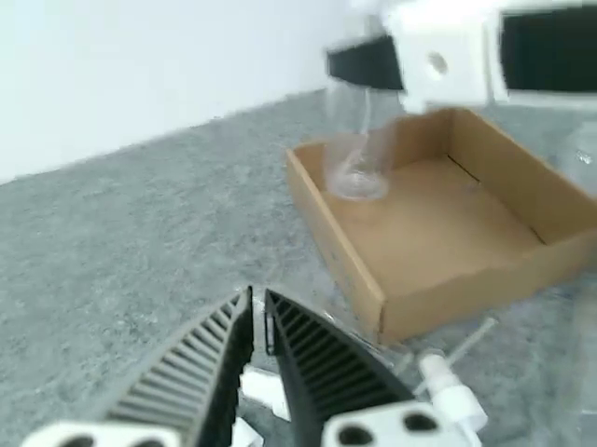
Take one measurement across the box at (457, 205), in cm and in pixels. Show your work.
Physical size ≈ 17.3 cm
Edge pixels: (321, 253), (555, 172)
Size in pixels = √((555 − 321)² + (253 − 172)²) = 248 px
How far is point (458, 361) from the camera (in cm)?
25.3
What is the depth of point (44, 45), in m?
0.390
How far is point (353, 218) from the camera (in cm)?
35.7
